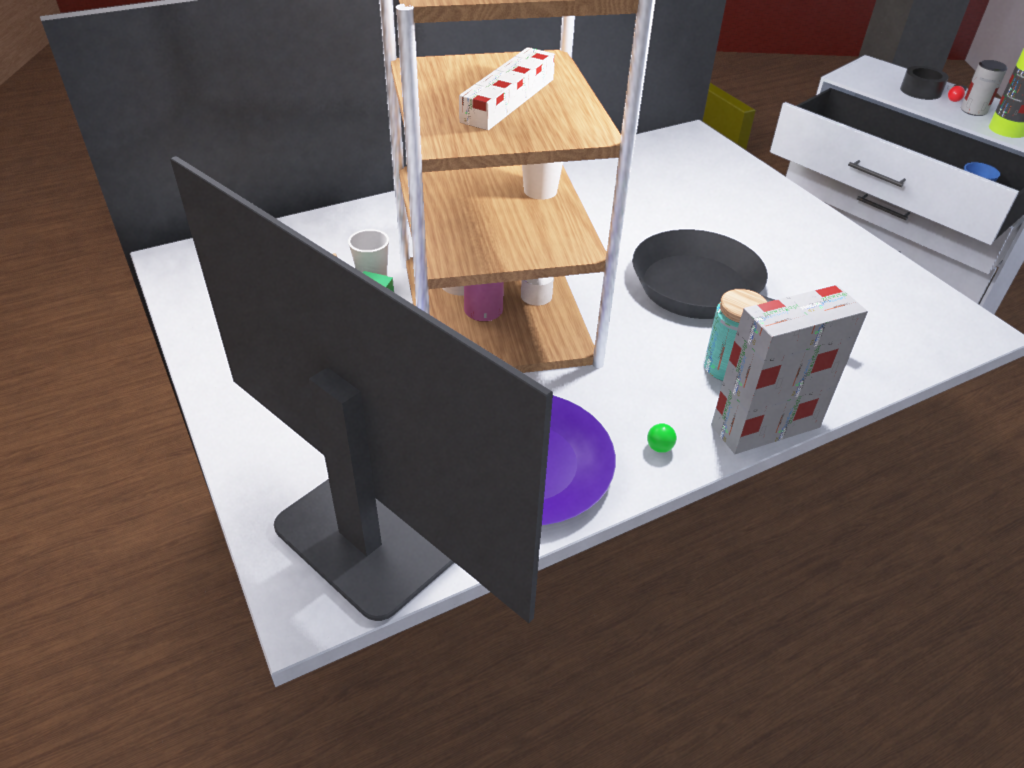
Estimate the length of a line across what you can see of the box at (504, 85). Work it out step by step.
Actual span ≈ 5.6 cm
Endpoints: (494, 71), (519, 105)
Span in the image = √((519 - 494)² + (105 - 71)²) = 42 px
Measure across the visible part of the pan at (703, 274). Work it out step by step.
Actual span ≈ 22.9 cm
Endpoints: (637, 274), (767, 274)
Span in the image = 767 - 637 = 130 px
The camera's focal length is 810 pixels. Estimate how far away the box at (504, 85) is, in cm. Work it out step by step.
Distance from the camera = focal length × actual span / span in the image = 810 × 5.6 / 42 = 108.0 cm
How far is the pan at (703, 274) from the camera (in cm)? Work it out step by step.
Distance from the camera = focal length × actual span / span in the image = 810 × 22.9 / 130 = 142.7 cm
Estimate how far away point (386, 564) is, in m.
1.016
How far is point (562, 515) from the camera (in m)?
1.068
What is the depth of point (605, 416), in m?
1.230
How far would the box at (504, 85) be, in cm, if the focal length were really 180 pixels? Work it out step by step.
Distance from the camera = focal length × actual span / span in the image = 180 × 5.6 / 42 = 24.0 cm
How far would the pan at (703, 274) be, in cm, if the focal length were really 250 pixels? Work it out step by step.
Distance from the camera = focal length × actual span / span in the image = 250 × 22.9 / 130 = 44.0 cm
